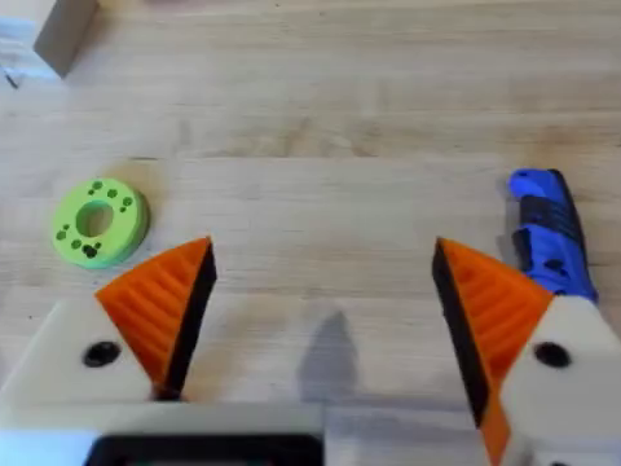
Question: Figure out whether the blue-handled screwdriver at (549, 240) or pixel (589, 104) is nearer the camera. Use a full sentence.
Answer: Weighing pixel (589, 104) against the blue-handled screwdriver at (549, 240) for camera distance, the nearer is the blue-handled screwdriver at (549, 240).

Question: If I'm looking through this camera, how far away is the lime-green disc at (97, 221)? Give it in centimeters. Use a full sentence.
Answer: In camera coordinates, the lime-green disc at (97, 221) has a depth of 46.7 centimetres.

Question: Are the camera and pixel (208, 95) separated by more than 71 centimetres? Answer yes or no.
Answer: no

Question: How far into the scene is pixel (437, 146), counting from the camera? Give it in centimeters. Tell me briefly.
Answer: The range from the camera to pixel (437, 146) is 45.1 centimetres.

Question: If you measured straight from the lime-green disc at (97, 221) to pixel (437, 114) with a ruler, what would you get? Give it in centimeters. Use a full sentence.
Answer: A straight line from the lime-green disc at (97, 221) to pixel (437, 114) would be 35.0 centimetres long.

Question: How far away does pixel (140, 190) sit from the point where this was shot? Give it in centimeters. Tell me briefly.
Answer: Pixel (140, 190) appears at a camera distance of 47.6 centimetres.

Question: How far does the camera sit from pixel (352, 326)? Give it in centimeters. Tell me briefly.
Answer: The distance between the lens and pixel (352, 326) is 40.7 centimetres.

